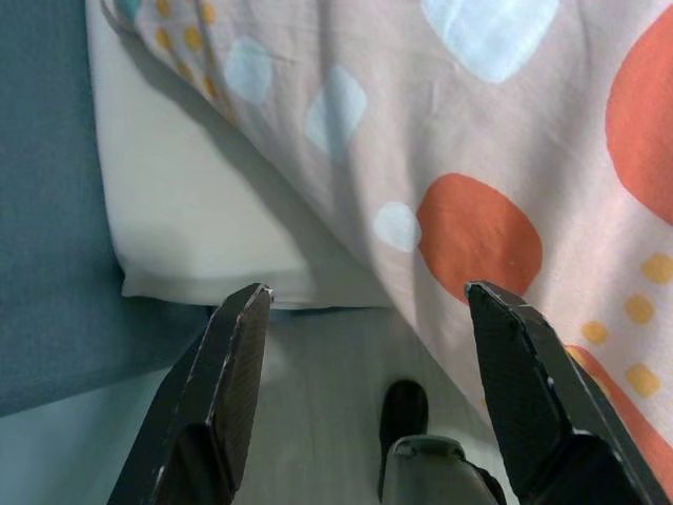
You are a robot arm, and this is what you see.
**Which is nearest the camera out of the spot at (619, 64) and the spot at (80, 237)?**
the spot at (619, 64)

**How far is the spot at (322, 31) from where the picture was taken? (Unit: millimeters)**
213 mm

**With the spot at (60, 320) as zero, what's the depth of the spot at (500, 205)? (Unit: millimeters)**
-167 mm

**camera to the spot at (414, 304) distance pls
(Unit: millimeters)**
222 mm

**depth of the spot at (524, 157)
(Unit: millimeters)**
162 mm

